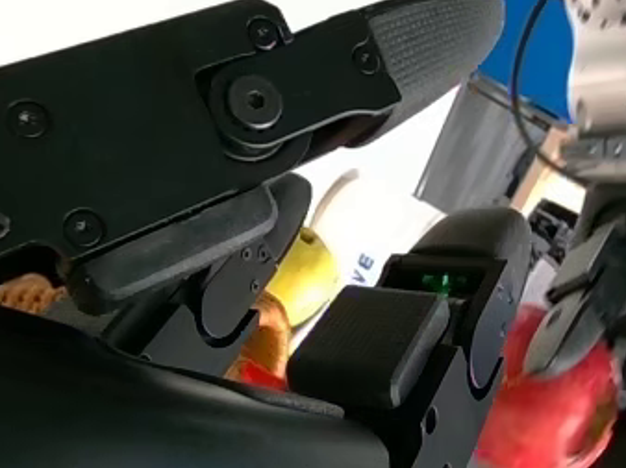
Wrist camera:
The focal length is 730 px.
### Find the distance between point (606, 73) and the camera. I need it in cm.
32.0 cm

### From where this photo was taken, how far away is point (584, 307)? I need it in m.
0.293 m

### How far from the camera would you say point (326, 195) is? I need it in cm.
55.4 cm

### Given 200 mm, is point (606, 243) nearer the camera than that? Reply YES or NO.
NO

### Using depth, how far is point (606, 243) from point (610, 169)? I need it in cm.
3.8 cm

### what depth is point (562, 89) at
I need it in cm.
120.3 cm

